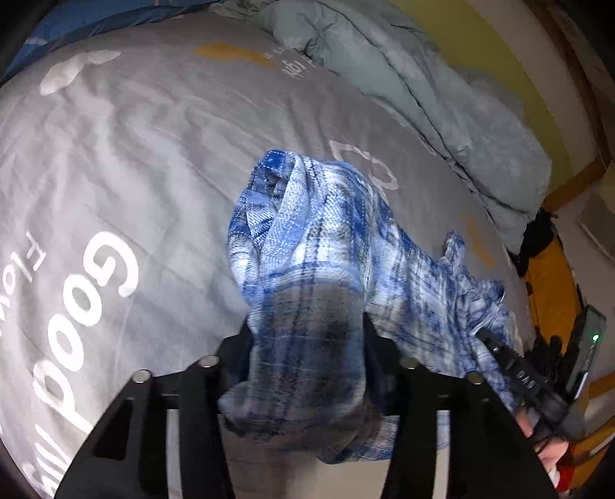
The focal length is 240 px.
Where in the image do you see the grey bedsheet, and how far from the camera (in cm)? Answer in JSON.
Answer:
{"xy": [127, 154], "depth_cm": 11.2}

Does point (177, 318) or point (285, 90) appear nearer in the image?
point (177, 318)

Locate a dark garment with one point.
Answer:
(538, 238)

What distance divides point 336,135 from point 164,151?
0.220 meters

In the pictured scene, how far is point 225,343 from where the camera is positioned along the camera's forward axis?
0.087 m

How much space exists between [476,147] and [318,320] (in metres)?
0.630

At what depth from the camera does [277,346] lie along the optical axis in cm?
8.6

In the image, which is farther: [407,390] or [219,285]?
[219,285]

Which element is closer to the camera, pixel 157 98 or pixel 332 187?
pixel 332 187

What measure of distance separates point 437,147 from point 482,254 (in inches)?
11.51

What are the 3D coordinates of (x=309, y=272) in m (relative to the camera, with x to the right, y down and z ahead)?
(0.001, 0.006, 0.090)

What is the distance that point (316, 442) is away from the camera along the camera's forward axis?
0.242 feet

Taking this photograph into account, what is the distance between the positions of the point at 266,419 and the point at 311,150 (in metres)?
0.232

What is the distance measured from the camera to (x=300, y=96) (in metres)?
0.276

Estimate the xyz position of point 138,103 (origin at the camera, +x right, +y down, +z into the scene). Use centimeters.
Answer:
(-14.3, -13.1, 13.0)

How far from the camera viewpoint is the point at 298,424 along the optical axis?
0.237 feet

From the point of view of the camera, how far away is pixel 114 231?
0.313ft

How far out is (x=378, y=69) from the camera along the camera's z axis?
0.360 meters

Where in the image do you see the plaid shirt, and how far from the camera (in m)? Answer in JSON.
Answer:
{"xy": [315, 238], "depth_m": 0.093}

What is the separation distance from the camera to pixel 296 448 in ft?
0.237
